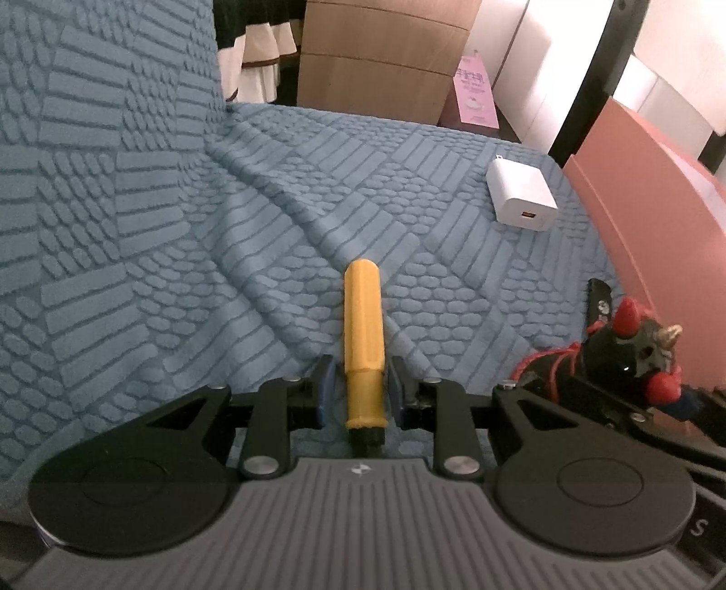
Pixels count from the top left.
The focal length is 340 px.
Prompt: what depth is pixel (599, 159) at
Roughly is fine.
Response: about 27 centimetres

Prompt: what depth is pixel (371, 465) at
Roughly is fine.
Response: about 6 centimetres

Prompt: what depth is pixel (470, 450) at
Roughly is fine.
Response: about 6 centimetres

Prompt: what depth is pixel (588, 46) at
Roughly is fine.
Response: about 61 centimetres

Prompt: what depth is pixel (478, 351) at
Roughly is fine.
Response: about 19 centimetres

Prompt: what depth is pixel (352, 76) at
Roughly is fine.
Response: about 77 centimetres

